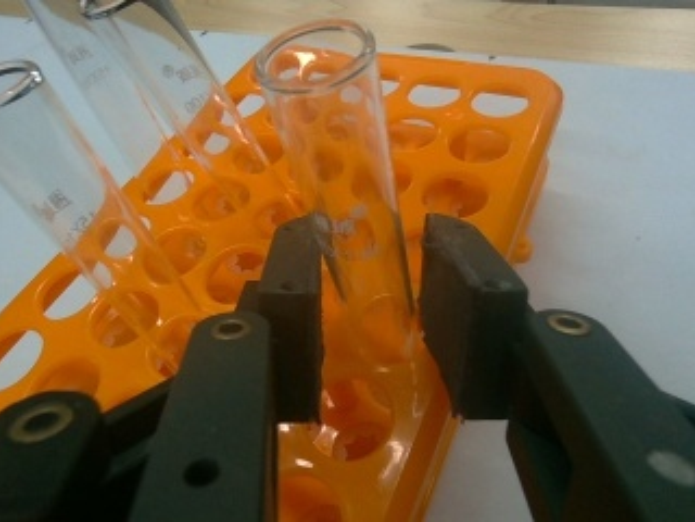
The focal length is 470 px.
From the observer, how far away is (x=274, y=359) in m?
0.072

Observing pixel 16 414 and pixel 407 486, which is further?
pixel 407 486

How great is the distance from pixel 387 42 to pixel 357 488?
305 millimetres

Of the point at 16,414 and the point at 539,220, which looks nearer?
the point at 16,414

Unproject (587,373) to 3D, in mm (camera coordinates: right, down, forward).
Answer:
(31, 15, 62)

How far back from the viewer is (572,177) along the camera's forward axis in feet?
0.645

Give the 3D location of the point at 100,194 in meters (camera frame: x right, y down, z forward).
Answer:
(-0.044, -0.012, 0.082)

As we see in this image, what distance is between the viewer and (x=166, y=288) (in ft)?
0.421

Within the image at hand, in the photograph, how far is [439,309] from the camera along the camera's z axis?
87 millimetres

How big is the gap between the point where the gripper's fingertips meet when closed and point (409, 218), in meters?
0.028

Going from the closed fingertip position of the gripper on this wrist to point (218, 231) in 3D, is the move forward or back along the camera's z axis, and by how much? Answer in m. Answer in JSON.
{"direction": "forward", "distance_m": 0.027}

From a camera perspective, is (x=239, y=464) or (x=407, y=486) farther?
(x=407, y=486)

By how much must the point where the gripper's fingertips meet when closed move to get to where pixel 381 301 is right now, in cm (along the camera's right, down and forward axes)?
(0.0, 0.1, -2.4)

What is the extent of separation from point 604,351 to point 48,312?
0.468 feet

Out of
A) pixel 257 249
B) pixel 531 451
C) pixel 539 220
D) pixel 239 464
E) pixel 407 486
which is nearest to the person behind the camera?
pixel 239 464

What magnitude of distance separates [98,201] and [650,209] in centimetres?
18.7

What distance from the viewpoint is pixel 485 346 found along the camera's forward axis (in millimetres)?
77

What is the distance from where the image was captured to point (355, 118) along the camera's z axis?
0.067 metres

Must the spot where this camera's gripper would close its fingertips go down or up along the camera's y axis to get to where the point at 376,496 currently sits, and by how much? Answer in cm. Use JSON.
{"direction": "down", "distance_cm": 3.8}

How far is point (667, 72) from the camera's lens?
0.228 m

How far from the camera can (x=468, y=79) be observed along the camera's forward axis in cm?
16.7

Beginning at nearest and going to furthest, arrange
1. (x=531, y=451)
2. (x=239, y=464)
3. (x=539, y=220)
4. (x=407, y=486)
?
(x=239, y=464) → (x=531, y=451) → (x=407, y=486) → (x=539, y=220)

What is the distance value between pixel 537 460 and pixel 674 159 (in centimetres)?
18.0

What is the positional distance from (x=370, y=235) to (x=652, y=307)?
124 mm

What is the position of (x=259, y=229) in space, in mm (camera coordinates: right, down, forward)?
(-26, -9, 138)

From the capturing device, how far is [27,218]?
23.7 cm
